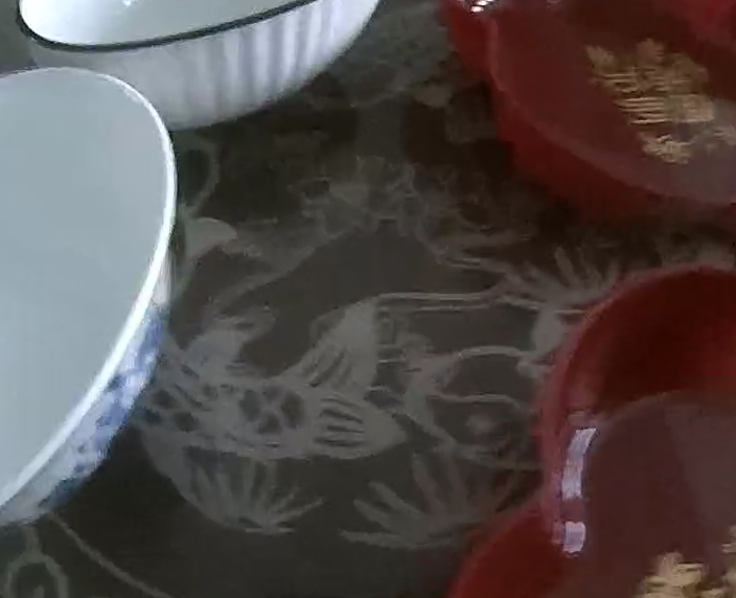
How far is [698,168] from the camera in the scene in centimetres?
20.7

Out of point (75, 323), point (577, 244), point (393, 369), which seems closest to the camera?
point (75, 323)

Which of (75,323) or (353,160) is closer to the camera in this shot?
(75,323)

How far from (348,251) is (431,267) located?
0.079 feet

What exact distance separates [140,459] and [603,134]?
176 millimetres

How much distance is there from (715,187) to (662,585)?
14.3 cm

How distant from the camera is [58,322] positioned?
148 mm

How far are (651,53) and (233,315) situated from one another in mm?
194

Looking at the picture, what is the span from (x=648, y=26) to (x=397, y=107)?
0.121 metres

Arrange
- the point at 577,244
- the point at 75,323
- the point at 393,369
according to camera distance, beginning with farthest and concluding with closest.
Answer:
the point at 577,244, the point at 393,369, the point at 75,323

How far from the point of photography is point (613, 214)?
17.8 centimetres

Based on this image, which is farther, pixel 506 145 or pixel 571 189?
pixel 506 145

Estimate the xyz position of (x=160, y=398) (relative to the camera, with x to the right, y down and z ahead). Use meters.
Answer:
(-0.055, 0.023, 0.163)

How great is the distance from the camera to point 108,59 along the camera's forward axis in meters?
0.144

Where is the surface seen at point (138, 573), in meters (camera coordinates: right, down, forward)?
(-0.060, 0.061, 0.141)

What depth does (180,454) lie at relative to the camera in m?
0.156

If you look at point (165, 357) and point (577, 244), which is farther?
point (577, 244)

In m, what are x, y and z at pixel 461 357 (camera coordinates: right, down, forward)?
(0.025, 0.016, 0.170)

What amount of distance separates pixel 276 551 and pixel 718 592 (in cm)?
11.1

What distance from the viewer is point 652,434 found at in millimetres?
152

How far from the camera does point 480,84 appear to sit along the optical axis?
0.226 m

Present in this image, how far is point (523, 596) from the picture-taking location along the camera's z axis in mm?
127

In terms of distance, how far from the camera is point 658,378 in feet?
0.506
